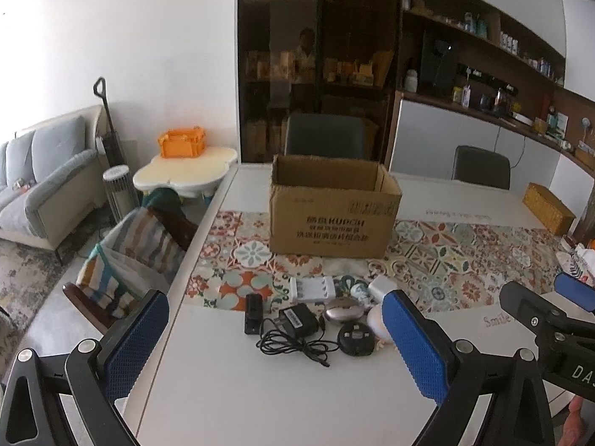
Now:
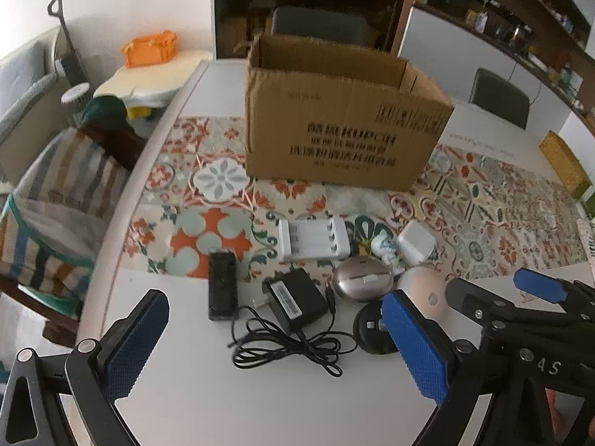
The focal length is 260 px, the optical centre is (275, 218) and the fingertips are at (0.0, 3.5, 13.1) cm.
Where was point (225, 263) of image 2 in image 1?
[255, 297]
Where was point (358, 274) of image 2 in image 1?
[340, 305]
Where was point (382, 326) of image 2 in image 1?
[355, 335]
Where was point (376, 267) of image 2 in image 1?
[352, 302]
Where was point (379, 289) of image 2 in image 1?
[354, 315]
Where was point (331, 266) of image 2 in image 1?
[323, 305]
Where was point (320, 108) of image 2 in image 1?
[313, 207]
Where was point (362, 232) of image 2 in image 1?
[345, 285]
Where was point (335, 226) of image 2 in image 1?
[326, 282]
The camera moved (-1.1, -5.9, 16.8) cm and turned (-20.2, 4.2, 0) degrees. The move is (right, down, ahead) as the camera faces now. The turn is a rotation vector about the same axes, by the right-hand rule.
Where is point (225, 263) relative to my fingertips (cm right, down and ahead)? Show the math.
In image 1: (255, 297)
Lens distortion: too large to triangulate
Depth ≈ 24.6 cm
Right of the camera ≈ -4.8 cm
Down from the camera ≈ 4.4 cm
From the fingertips = (right, down, depth) - fingertips = (-4.8, 4.4, 24.6) - (0.0, 3.5, 13.1) = (-4.8, 0.9, 11.5) cm
Would the fingertips close on that exact spot? no
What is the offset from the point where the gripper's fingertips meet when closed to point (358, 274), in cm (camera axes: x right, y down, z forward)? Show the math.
In image 1: (340, 305)
Lens distortion: too large to triangulate
Depth ≈ 23.9 cm
Right of the camera ≈ 8.1 cm
Down from the camera ≈ 5.5 cm
From the fingertips = (right, down, depth) - fingertips = (8.1, 5.5, 23.9) - (0.0, 3.5, 13.1) = (8.1, 2.0, 10.8) cm
Would the fingertips close on that exact spot? no
